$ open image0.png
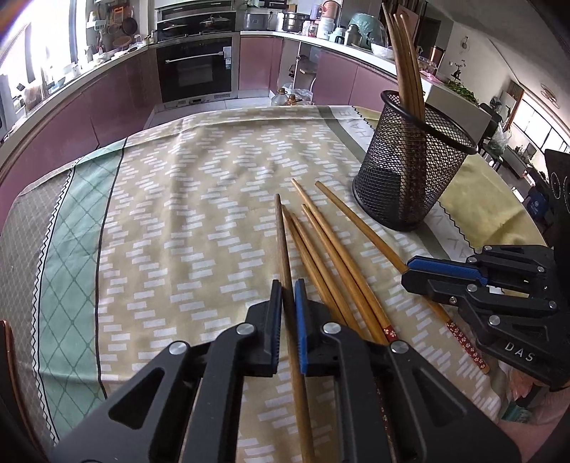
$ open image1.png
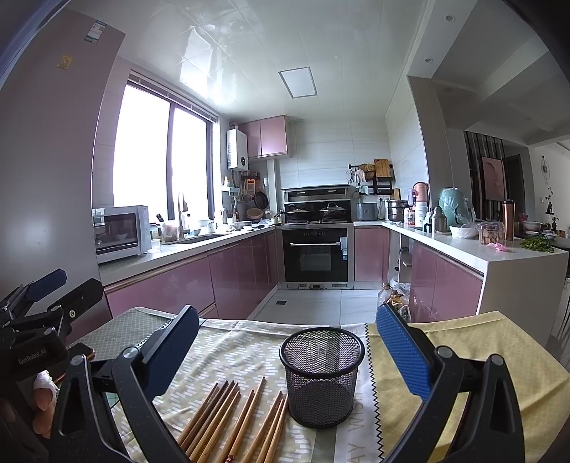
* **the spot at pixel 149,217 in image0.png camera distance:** 6 in.
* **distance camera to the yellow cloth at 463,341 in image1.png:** 11 in.
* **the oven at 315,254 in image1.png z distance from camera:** 100 in.
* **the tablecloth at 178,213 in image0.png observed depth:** 6 in.
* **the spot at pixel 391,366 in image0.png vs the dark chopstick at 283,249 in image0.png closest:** The spot at pixel 391,366 in image0.png.
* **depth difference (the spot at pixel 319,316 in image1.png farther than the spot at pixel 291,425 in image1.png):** 69 in.
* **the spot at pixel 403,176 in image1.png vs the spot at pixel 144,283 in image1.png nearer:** The spot at pixel 144,283 in image1.png.
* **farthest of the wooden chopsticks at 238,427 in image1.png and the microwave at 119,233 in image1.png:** The microwave.
